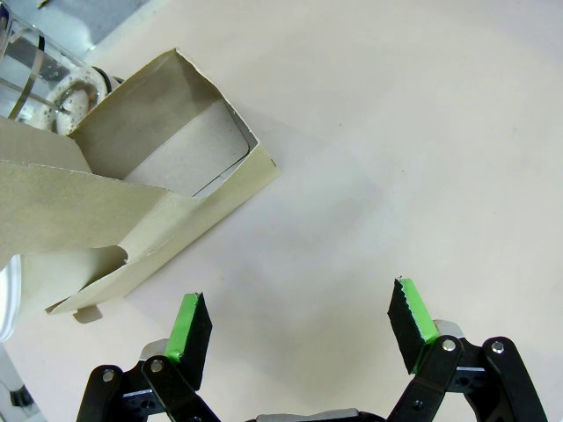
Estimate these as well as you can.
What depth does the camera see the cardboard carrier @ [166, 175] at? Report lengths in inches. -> 10.0
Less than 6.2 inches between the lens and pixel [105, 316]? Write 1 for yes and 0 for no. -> 0
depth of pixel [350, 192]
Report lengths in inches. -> 9.2
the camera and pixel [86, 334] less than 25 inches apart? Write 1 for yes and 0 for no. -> 1
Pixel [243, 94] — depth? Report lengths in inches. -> 9.8
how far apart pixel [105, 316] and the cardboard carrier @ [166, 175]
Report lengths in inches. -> 5.7
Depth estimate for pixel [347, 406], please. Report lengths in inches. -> 8.8
